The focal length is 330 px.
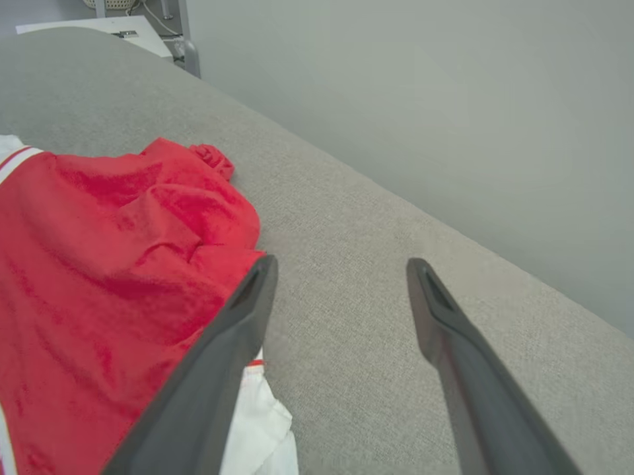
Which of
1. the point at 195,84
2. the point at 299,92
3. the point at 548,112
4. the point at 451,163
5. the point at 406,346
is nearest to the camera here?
the point at 406,346

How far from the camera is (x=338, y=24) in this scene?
484 mm

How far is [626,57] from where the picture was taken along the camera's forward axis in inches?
12.52

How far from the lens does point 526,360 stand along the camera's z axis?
30.0 centimetres

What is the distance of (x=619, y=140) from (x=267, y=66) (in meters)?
0.56

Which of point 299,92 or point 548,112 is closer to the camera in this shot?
point 548,112

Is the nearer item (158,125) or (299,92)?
(158,125)

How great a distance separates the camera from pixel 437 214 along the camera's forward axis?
1.919ft

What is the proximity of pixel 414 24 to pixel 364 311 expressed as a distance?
38.7cm

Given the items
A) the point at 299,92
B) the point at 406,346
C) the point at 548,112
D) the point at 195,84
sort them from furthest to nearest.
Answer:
the point at 299,92 → the point at 195,84 → the point at 548,112 → the point at 406,346

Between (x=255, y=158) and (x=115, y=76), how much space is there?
22.2cm

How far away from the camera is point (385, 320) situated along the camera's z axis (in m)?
0.29

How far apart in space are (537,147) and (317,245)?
34.1 cm

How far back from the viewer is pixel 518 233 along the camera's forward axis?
20.39 inches

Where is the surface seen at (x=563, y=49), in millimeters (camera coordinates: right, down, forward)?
(280, -214, 346)

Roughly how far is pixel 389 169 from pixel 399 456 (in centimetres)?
46.1

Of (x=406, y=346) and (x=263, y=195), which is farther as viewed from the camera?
(x=263, y=195)

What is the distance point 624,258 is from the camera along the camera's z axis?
44.4 cm

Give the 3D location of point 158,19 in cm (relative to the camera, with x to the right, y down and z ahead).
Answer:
(-57.9, -79.6, 117.4)

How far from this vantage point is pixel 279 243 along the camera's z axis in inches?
12.47

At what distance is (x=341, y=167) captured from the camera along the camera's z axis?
0.42 metres

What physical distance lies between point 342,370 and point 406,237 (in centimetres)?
17.0

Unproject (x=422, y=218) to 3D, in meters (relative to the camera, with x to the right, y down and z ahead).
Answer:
(0.131, -0.023, 0.397)
